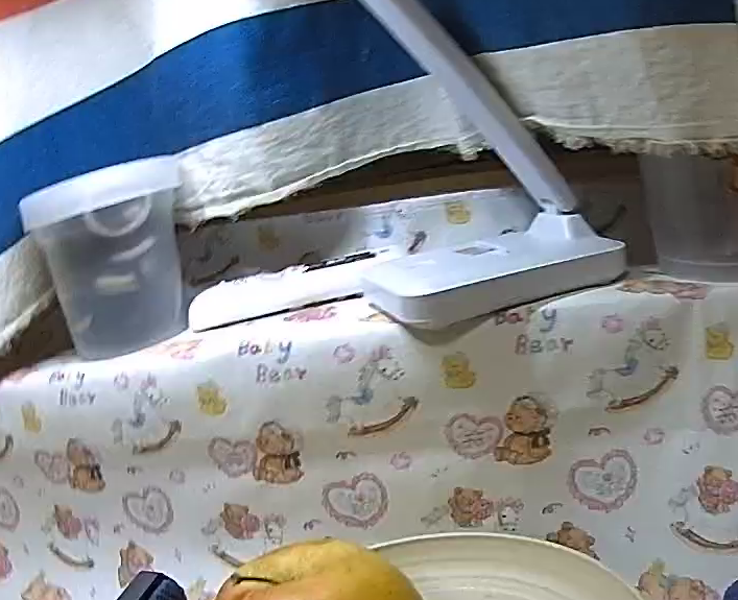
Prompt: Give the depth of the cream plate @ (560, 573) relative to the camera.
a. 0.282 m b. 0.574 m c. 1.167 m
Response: a.

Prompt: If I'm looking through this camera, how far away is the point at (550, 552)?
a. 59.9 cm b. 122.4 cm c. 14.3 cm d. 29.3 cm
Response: d.

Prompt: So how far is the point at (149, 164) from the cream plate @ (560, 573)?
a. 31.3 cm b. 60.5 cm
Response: a.

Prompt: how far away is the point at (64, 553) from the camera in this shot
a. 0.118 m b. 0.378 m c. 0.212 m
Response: b.

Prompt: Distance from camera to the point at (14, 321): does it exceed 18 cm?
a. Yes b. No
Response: a.

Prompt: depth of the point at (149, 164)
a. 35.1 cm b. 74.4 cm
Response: a.

